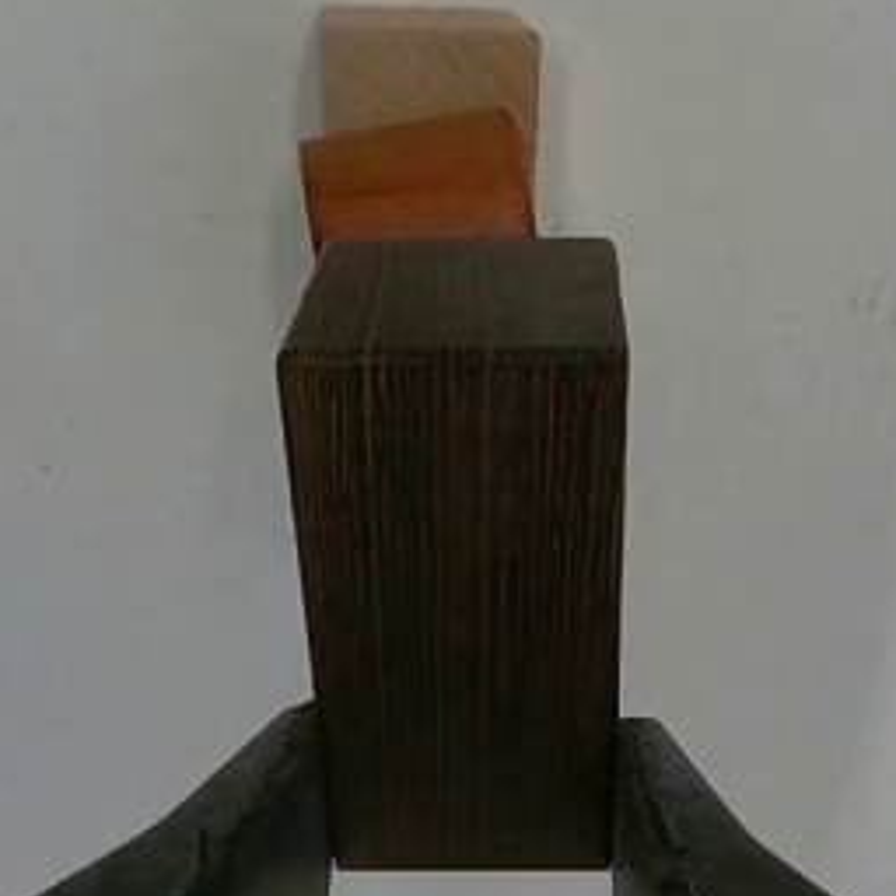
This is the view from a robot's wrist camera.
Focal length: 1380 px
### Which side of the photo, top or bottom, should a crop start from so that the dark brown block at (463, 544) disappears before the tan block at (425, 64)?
Bottom.

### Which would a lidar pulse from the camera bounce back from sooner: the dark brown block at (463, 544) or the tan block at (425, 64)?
The dark brown block.

